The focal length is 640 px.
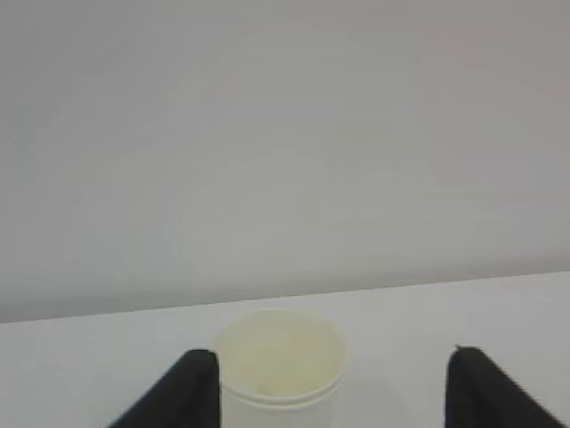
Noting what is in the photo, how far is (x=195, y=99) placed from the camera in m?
0.45

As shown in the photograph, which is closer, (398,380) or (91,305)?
(398,380)

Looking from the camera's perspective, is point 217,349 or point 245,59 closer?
point 217,349

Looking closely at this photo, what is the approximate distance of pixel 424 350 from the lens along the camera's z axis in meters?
0.47

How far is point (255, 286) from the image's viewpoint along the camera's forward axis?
542 millimetres

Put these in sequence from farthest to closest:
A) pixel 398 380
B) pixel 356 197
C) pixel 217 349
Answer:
pixel 356 197 > pixel 398 380 > pixel 217 349

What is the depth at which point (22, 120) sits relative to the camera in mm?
437

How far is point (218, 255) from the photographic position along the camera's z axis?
1.707 ft

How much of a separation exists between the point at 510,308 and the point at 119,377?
0.31 m

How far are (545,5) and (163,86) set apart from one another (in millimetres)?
271

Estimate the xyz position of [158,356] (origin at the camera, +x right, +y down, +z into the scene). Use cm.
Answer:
(-8.8, 10.0, 45.4)

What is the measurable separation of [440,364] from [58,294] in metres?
0.30

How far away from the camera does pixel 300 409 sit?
0.983 ft

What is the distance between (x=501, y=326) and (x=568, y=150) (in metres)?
0.16

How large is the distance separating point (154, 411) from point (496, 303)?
469 millimetres

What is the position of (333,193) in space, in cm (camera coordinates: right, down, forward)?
(3.8, -1.6, 50.6)

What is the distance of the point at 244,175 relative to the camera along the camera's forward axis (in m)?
0.48

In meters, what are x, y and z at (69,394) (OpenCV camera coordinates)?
(-0.137, 0.116, 0.420)

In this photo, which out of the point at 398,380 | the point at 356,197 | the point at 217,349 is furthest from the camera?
the point at 356,197

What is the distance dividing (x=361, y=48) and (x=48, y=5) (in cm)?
19.9

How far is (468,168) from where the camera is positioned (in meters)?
0.51

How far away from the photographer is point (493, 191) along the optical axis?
0.53 metres
